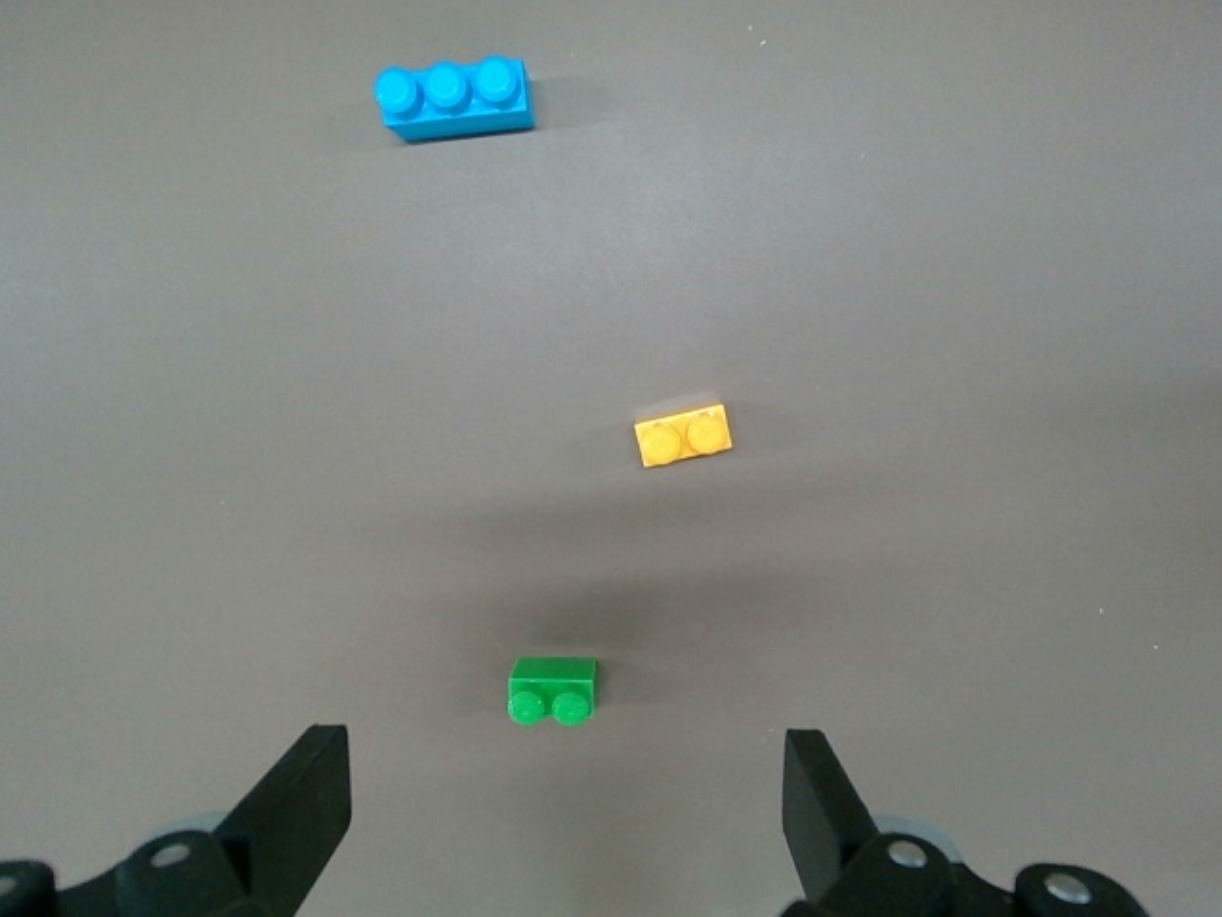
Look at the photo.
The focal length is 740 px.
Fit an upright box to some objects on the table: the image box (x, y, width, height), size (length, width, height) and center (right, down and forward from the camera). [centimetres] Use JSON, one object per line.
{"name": "blue toy brick", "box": [374, 55, 161, 88], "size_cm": [9.4, 3.5, 5.2], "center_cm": [-9.8, -23.1, 48.4]}
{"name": "green toy brick", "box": [508, 657, 90, 69], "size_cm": [6.3, 3.1, 5.2], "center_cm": [-4.3, 17.1, 54.9]}

